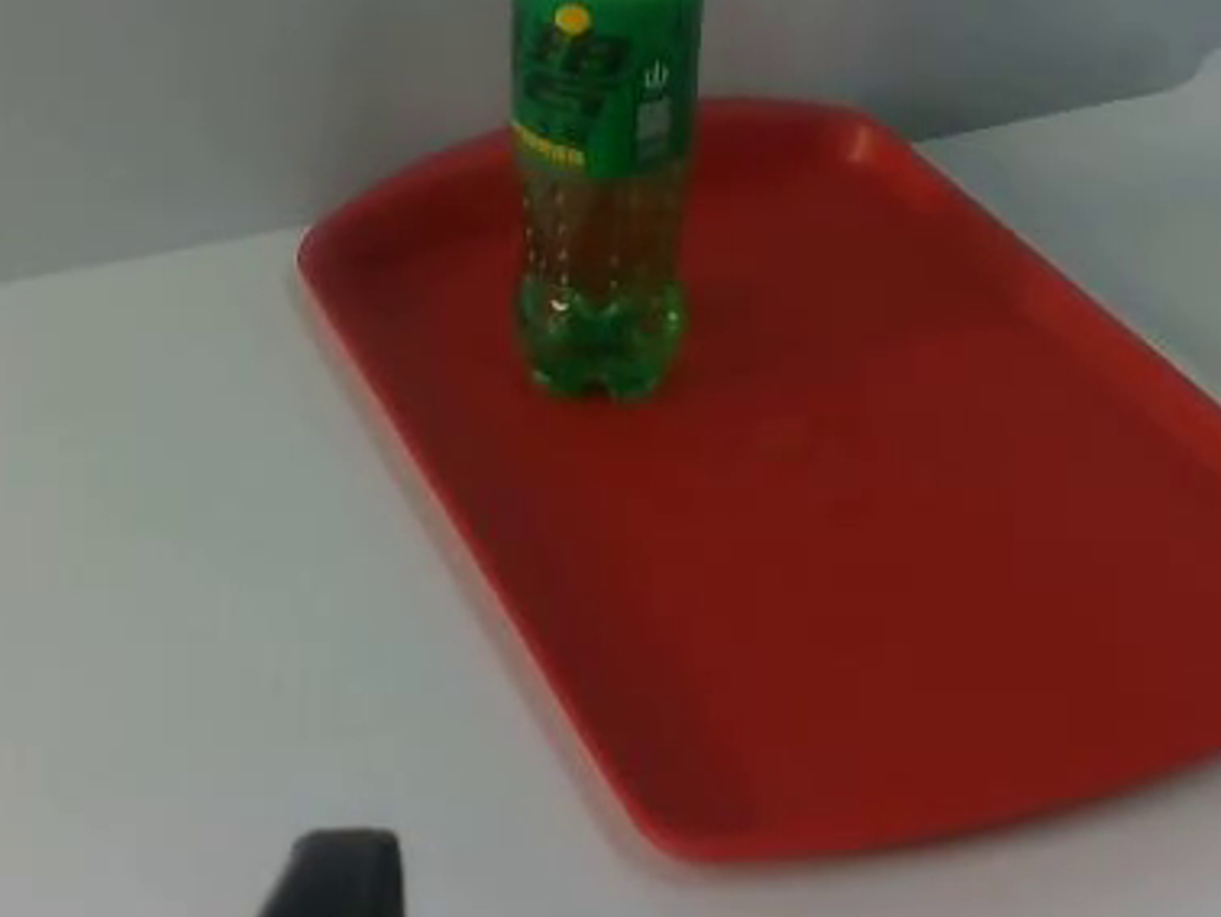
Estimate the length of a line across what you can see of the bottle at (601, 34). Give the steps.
Real span ≈ 5.6 cm
Edges: (516, 33), (700, 36)
Apparent span = √((700 - 516)² + (36 - 33)²) = 184 px
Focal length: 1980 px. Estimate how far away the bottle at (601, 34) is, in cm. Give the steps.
Depth = focal length · real span / apparent span = 1980 · 5.6 / 184 = 60.3 cm
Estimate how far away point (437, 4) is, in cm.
73.4
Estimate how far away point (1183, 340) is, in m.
0.71
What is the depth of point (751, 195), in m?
0.80
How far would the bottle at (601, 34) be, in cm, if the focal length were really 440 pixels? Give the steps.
Depth = focal length · real span / apparent span = 440 · 5.6 / 184 = 13.4 cm
